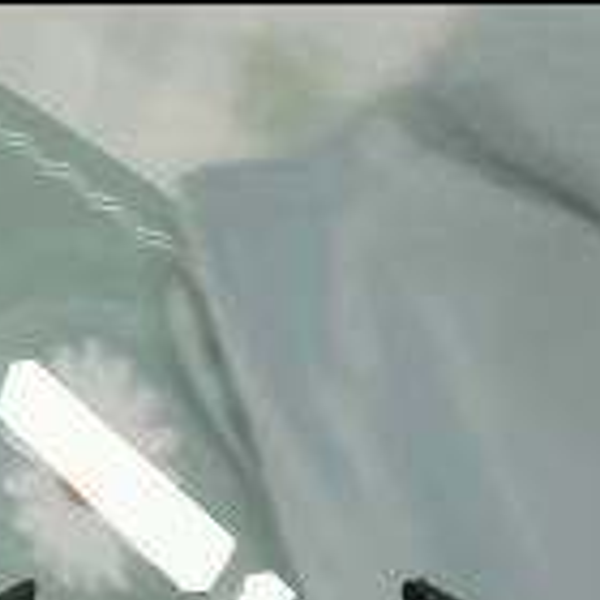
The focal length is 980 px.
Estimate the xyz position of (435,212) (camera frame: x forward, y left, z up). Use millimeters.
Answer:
(349, -46, 30)

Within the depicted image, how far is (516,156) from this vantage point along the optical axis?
332 mm

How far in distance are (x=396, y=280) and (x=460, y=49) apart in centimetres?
7.9

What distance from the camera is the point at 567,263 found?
1.056ft

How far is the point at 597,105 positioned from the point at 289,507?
0.183m

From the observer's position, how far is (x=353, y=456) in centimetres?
37.4

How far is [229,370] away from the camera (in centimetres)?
41.1

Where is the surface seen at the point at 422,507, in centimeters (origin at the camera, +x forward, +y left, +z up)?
(35.8, -4.5, -7.6)

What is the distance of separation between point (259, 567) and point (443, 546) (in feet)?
0.297

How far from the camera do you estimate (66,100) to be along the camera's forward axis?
466 mm

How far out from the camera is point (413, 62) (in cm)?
35.2

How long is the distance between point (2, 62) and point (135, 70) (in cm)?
9.7

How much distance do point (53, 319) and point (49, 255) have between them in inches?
1.24

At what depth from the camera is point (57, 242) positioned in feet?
1.557

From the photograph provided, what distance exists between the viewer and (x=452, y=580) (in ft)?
1.155

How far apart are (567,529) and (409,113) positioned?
0.495 ft

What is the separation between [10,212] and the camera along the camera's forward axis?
1.628 feet

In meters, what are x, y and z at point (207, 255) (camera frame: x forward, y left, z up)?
(0.413, 0.038, 0.019)
